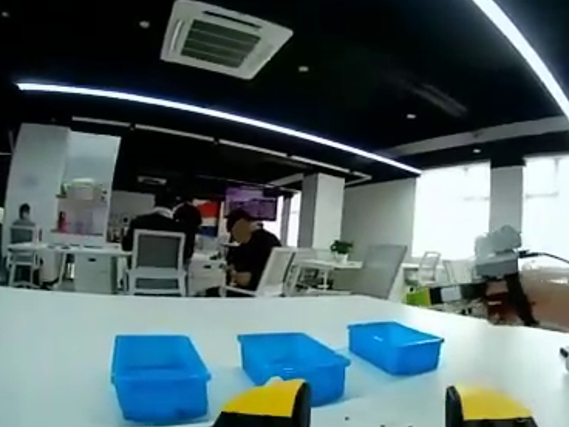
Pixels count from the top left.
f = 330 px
sensor-to-point <181, 234> distance: 264cm
point <327, 140> or point <163, 294> in front: point <163, 294>
viewer distance to point <410, 184>: 488cm
deeper of point <455, 71> and point <557, 373>: point <455, 71>
point <557, 373> to point <410, 184> dist: 481cm
